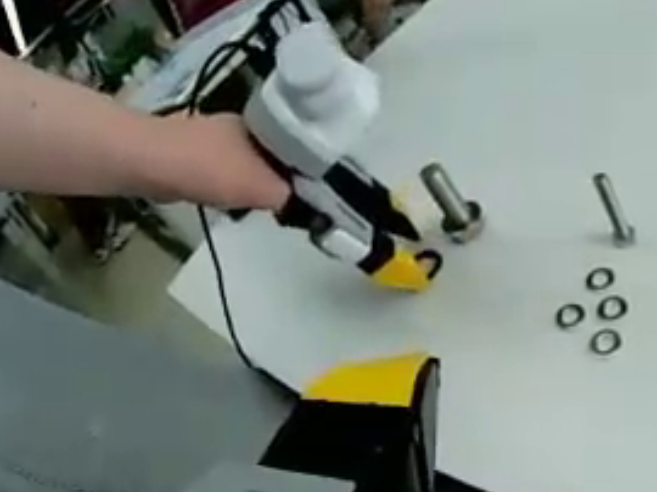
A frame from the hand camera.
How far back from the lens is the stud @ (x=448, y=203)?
38.7 centimeters.
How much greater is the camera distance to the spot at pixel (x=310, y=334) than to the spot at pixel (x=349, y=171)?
7.2 centimeters.
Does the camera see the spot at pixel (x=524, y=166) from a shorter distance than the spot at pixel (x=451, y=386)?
No.
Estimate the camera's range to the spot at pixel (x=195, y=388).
51.5 centimeters.
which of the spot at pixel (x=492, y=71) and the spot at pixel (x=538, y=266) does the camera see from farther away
The spot at pixel (x=492, y=71).
